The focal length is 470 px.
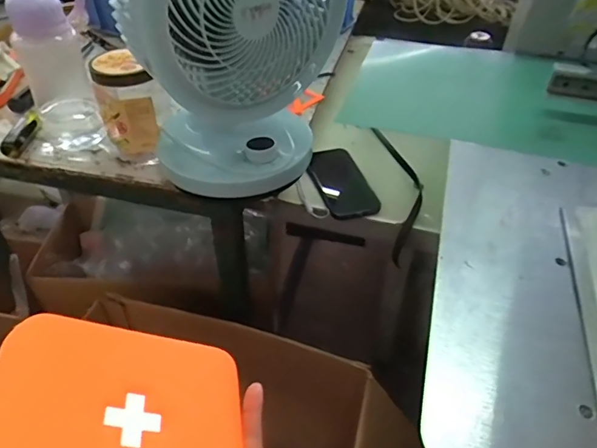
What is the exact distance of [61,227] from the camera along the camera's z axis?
0.99 metres

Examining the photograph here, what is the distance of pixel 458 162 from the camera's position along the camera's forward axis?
1.697ft

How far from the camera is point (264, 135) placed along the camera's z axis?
0.56 m

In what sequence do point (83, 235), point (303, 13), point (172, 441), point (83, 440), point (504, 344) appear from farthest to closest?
point (83, 235)
point (303, 13)
point (504, 344)
point (172, 441)
point (83, 440)

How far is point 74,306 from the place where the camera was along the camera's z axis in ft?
2.90

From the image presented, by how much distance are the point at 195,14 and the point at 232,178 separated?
0.18m

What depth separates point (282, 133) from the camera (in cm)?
58.2

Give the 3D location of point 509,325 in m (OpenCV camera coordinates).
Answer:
(0.168, 0.081, 0.375)

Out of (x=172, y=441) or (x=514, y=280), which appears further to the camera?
(x=514, y=280)

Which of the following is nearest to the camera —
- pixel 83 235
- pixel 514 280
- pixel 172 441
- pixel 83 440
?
pixel 83 440

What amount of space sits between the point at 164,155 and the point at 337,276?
941 mm

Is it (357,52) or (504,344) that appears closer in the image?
(504,344)

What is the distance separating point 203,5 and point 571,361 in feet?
1.36

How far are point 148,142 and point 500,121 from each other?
52.5 centimetres

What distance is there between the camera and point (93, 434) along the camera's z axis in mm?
303

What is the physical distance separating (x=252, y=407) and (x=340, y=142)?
0.48 metres

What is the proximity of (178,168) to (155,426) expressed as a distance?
0.30 metres

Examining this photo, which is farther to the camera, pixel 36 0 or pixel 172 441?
pixel 36 0

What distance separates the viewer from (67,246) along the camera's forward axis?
1003mm

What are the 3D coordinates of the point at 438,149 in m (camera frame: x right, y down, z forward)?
(0.183, -0.097, 0.613)

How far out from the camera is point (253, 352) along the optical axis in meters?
0.71

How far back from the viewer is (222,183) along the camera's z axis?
1.734ft

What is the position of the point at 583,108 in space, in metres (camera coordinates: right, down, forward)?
(0.375, -0.152, 0.618)
